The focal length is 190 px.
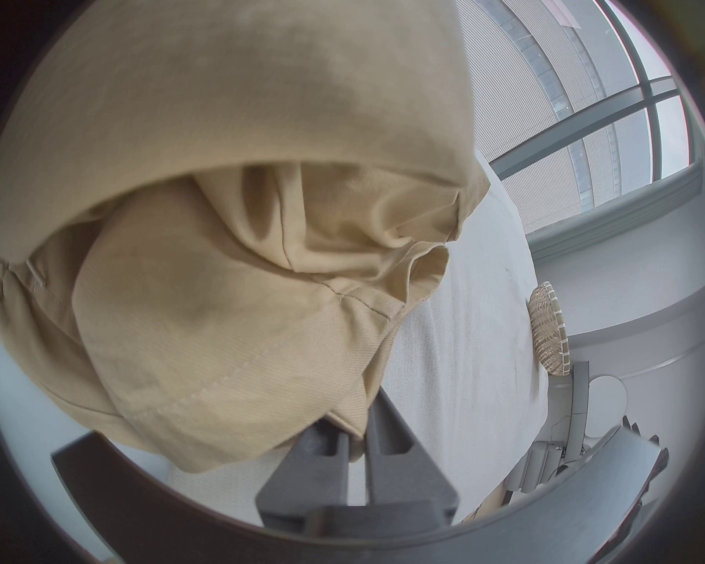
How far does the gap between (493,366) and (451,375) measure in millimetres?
127

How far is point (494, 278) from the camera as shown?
0.28m

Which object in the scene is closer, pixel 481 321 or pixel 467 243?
pixel 481 321

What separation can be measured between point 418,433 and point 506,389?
24.4cm

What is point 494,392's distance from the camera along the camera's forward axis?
205 millimetres

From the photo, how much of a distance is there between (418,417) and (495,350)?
19.5 centimetres

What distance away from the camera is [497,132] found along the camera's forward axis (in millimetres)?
812

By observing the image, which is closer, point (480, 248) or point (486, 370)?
point (486, 370)

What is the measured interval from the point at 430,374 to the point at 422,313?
0.05 metres

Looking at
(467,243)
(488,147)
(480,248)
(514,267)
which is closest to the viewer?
(467,243)

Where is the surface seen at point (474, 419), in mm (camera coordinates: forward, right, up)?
(165, 141, -159)

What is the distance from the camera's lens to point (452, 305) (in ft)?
0.58

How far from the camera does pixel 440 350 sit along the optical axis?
0.15m

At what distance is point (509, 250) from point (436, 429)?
49.9 cm

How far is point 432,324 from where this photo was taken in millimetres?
150

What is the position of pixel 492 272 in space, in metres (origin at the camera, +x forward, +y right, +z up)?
(0.281, 0.243, 0.017)

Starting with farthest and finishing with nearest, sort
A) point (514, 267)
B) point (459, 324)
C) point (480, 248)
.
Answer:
point (514, 267)
point (480, 248)
point (459, 324)

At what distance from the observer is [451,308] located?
176mm

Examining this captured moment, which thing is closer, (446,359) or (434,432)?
(434,432)

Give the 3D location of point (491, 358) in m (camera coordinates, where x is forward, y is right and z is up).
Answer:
(0.213, 0.191, -0.105)

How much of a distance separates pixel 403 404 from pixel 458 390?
85mm

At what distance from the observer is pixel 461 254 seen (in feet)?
0.72

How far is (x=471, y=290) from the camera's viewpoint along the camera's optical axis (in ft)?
0.70
